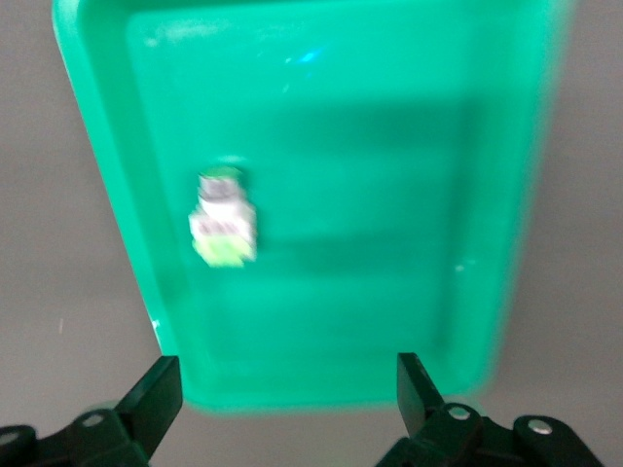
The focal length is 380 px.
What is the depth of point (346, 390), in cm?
32.9
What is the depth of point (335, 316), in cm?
31.1
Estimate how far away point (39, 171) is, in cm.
25.4
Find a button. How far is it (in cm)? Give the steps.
Pixel: (223, 217)
Endpoints: (222, 166), (222, 267)
Size in the image = 267 − 166 = 101 px
Real size ≈ 6.7 cm
Depth = focal length × real size ÷ size in the image = 380 × 6.7 ÷ 101 = 25.2 cm
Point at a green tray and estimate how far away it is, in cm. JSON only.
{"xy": [487, 243], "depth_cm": 26.0}
